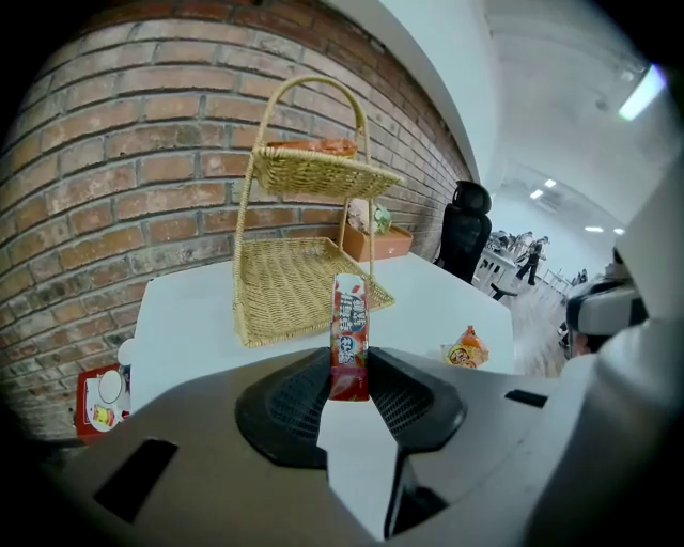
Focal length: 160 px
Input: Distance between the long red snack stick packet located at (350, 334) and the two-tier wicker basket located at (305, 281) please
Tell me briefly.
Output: Around 22 cm.
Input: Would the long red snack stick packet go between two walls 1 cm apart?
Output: No
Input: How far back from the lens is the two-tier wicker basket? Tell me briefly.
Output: 30 cm or so.
